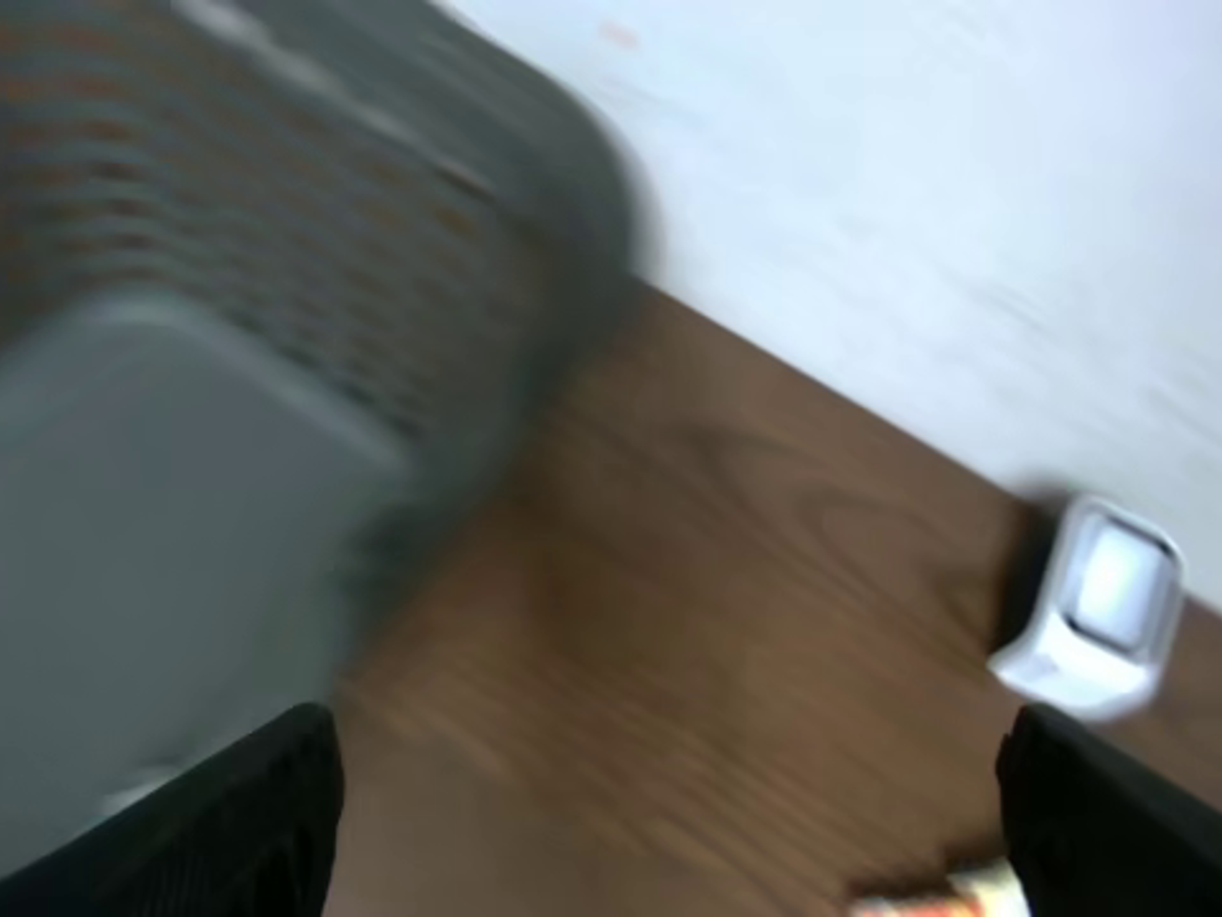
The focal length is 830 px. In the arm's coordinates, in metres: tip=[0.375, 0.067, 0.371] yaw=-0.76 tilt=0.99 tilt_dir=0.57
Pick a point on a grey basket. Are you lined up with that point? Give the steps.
Grey basket: at (238, 225)
Where the gripper would land if lowered vertically: (406, 861)
Offset right in the image ~ -0.126 m
Offset up in the image ~ 0.265 m
Image right, in the arm's axes = (cos(yaw), sin(yaw)) = (cos(-0.76), sin(-0.76)) = (0.725, -0.689)
Image up, in the arm's axes = (-sin(yaw), cos(yaw)) = (0.689, 0.725)
Move = offset right * image right + offset up * image up = -0.126 * (0.725, -0.689) + 0.265 * (0.689, 0.725) = (0.091, 0.279) m
New position = tip + move = (0.375, 0.067) + (0.091, 0.279) = (0.466, 0.346) m
Distance to move = sqrt(0.091**2 + 0.279**2) = 0.293 m
Lined up (within 0.02 m)? 0.293 >= 0.02, so no
